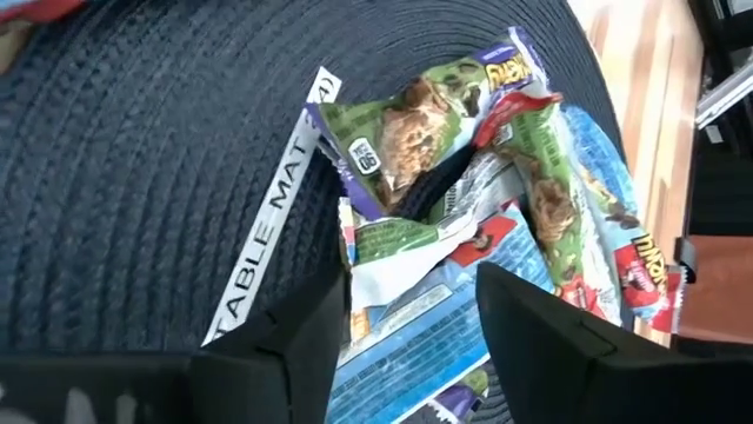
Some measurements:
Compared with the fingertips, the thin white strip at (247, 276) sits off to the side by 50 mm left.
